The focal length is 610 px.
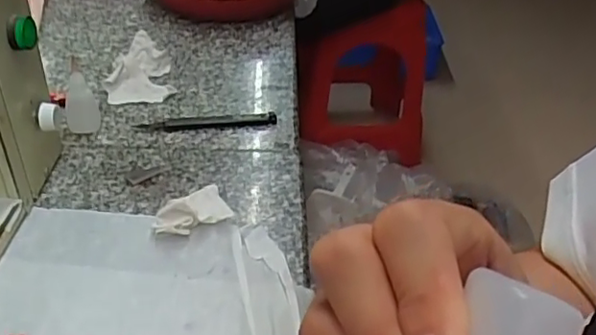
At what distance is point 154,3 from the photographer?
973mm

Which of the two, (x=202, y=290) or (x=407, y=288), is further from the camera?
(x=202, y=290)

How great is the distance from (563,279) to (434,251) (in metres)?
0.238

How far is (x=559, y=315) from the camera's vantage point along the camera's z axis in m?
0.125

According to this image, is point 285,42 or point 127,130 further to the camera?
point 285,42

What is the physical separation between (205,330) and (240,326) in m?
0.025

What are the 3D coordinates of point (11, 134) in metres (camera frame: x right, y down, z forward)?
(-0.245, -0.028, 0.504)

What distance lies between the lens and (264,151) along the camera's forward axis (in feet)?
2.119

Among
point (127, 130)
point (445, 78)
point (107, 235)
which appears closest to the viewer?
point (107, 235)

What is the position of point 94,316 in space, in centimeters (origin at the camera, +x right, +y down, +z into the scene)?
(-15.4, 11.2, 44.5)

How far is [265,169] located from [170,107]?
0.170m

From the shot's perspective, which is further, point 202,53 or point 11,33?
point 202,53

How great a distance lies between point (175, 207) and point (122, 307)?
107 mm

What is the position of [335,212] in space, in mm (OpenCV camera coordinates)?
(81, 101, 1371)

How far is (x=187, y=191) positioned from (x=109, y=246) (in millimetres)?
103

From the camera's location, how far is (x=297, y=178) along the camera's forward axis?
23.68 inches

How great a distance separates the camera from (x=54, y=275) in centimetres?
47.6

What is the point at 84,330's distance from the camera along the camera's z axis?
0.435 metres

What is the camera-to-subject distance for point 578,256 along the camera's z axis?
338mm

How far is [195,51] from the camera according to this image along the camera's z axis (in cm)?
84.4

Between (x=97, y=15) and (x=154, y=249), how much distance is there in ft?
1.789

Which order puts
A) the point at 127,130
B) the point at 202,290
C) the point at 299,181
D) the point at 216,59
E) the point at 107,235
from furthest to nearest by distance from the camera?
1. the point at 216,59
2. the point at 127,130
3. the point at 299,181
4. the point at 107,235
5. the point at 202,290

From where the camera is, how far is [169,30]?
0.886m
